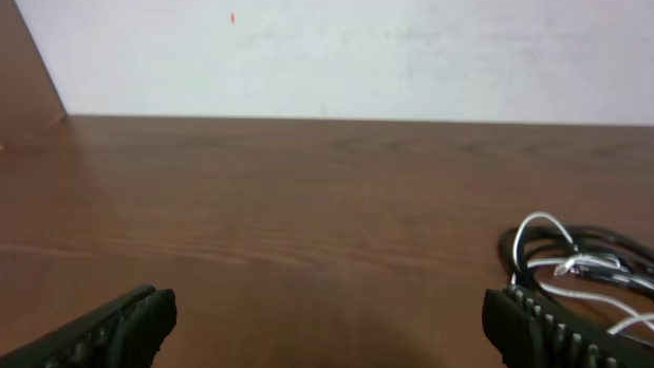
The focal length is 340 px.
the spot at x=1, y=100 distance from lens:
54.2 centimeters
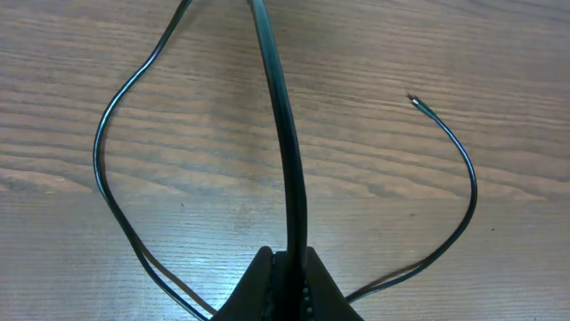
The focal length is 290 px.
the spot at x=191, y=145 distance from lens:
25.0 centimeters
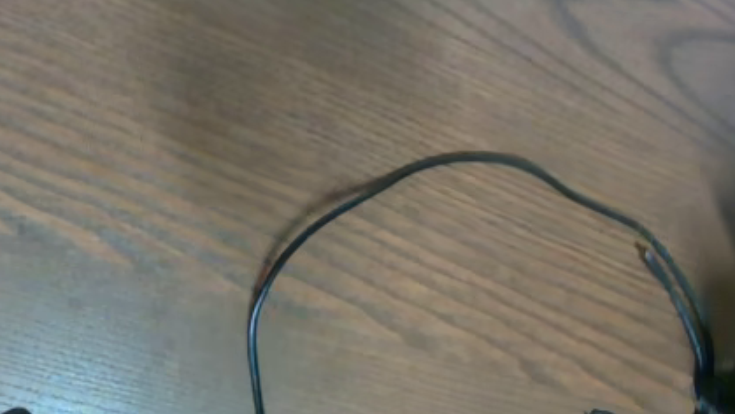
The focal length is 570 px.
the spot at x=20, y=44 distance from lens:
28.2 centimeters
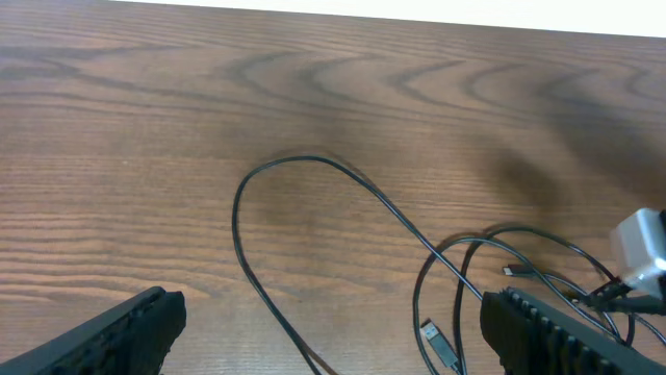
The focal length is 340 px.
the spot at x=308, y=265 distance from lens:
33.6 centimeters
